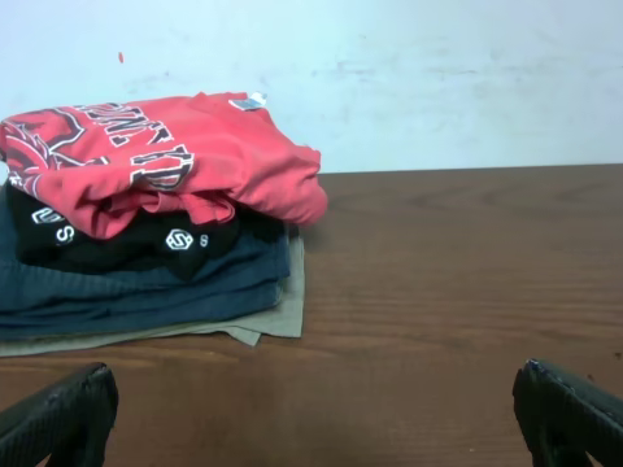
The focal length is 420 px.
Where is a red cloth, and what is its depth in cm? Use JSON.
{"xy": [174, 153], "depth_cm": 30.7}
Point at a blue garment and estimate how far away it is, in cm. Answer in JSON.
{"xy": [9, 300], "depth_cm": 28.3}
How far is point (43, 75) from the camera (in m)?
0.53
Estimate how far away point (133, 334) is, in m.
0.33
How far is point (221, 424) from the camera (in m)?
0.27
